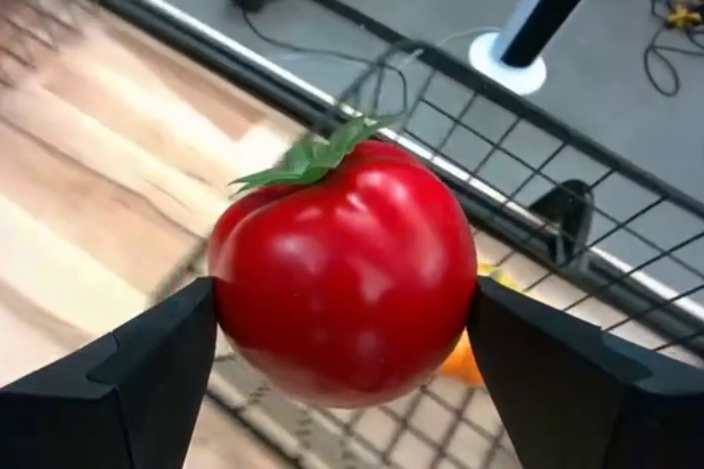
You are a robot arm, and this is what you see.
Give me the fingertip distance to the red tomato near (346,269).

2.5 cm

